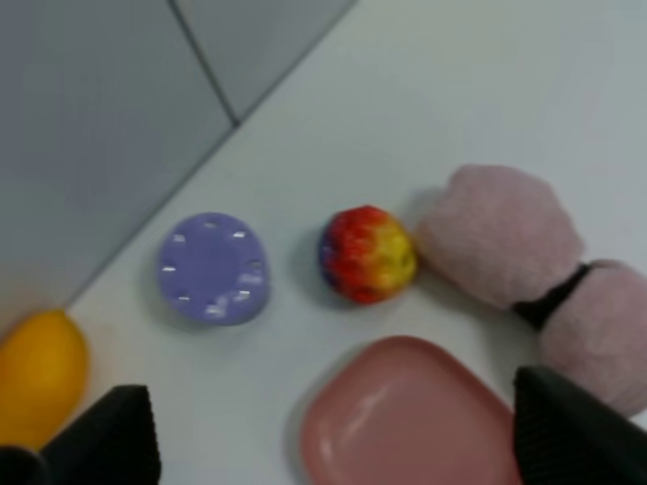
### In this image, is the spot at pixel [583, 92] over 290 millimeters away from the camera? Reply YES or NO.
YES

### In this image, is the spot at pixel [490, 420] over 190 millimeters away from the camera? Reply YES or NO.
YES

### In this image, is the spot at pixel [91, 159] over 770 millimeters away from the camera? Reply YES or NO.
NO

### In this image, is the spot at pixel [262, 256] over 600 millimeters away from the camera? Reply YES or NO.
NO

